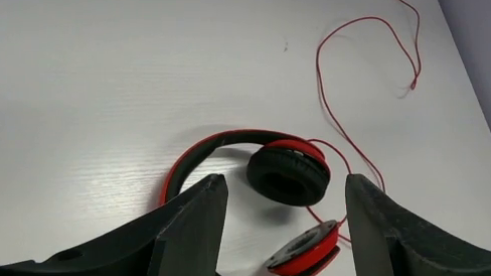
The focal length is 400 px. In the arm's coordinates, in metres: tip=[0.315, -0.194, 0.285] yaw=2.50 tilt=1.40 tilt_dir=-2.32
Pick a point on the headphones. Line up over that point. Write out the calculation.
Headphones: at (287, 177)
Where the gripper would land: (136, 275)
Gap right in the picture ≈ 0.132 m
Gap up in the picture ≈ 0.107 m
Picture right, in the arm's axes = (cos(yaw), sin(yaw)) = (cos(2.50), sin(2.50)) = (-0.801, 0.598)
Picture up, in the arm's axes = (-sin(yaw), cos(yaw)) = (-0.598, -0.801)
Move = gap right × picture right + gap up × picture up = 0.132 × (-0.801, 0.598) + 0.107 × (-0.598, -0.801) = (-0.170, -0.007) m
Target = tip + move = (0.315, -0.194) + (-0.170, -0.007) = (0.145, -0.201) m
Distance to move = √((-0.170)² + (-0.007)²) = 0.170 m
Lined up before the move (within 0.02 m)? 0.170 ≥ 0.02, so no
